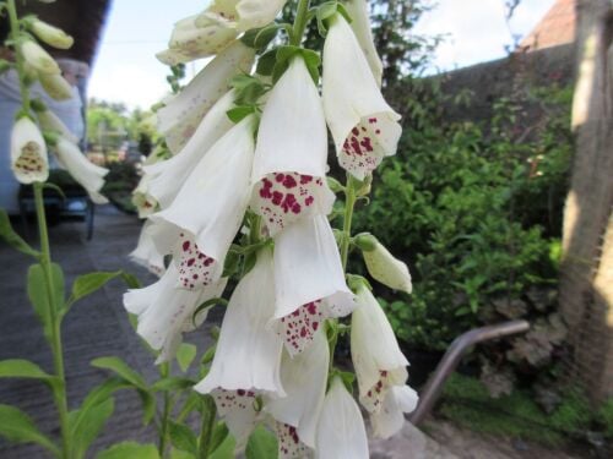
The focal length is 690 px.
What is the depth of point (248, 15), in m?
0.206
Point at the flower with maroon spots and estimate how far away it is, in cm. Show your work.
Location: (292, 153)
Opposite edges: (286, 227), (297, 56)
Size in pixels = √((297 - 286)² + (227 - 56)²) = 171 px
Actual size ≈ 5.1 cm
Depth = focal length · actual size / size in pixels = 690 · 5.1 / 171 = 20.6 cm
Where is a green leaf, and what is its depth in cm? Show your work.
Location: (42, 294)
Opposite edges: (39, 264), (48, 340)
Size in pixels = √((48 - 39)² + (340 - 264)²) = 77 px
Actual size ≈ 4.1 cm
Depth = focal length · actual size / size in pixels = 690 · 4.1 / 77 = 36.7 cm
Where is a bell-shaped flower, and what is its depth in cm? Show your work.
Location: (245, 351)
Opposite edges: (238, 442), (265, 249)
Size in pixels = √((265 - 238)² + (442 - 249)²) = 195 px
Actual size ≈ 6.1 cm
Depth = focal length · actual size / size in pixels = 690 · 6.1 / 195 = 21.6 cm
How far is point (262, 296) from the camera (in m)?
0.216
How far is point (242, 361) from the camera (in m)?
0.209
